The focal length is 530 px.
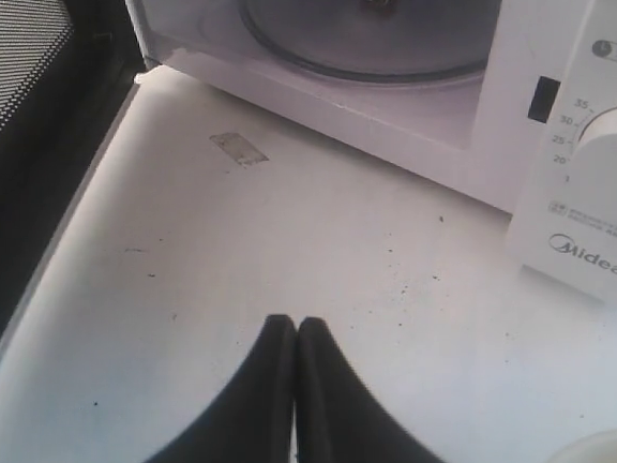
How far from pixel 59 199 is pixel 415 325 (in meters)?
0.272

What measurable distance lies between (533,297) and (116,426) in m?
0.234

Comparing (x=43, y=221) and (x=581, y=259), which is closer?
(x=581, y=259)

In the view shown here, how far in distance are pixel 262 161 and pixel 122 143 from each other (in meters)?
0.126

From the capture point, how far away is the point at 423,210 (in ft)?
1.155

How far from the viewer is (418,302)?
30.6 cm

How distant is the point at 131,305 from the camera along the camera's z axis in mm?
322

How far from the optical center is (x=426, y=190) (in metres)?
0.364

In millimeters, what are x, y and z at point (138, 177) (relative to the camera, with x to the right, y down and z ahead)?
(-131, -42, 405)

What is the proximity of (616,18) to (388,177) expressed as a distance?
8.13 inches

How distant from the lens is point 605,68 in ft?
0.634

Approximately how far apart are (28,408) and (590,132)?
11.81 inches

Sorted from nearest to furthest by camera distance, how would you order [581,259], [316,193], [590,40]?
[590,40] → [581,259] → [316,193]

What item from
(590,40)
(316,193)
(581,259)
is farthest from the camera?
(316,193)

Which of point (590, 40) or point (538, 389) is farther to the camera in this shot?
point (538, 389)

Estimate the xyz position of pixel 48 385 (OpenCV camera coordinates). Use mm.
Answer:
(-142, 84, 291)

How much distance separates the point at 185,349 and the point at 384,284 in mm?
121

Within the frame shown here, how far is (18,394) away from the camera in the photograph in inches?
11.36

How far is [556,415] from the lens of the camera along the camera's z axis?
10.11 inches

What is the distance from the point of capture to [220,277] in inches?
13.05

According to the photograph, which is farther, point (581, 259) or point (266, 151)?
point (266, 151)

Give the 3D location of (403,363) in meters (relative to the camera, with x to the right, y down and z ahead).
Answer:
(0.050, 0.069, 0.281)

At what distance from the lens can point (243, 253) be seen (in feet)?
1.124
